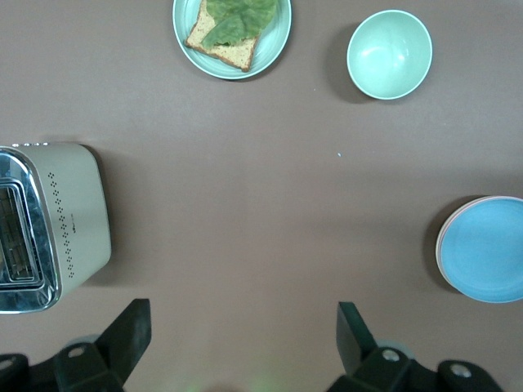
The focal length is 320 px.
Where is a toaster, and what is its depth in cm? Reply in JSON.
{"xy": [55, 238], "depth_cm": 46.1}
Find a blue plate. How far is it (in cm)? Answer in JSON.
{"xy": [480, 240], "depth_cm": 59.5}
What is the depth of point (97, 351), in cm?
11.2
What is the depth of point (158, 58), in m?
0.559
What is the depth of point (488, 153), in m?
0.574
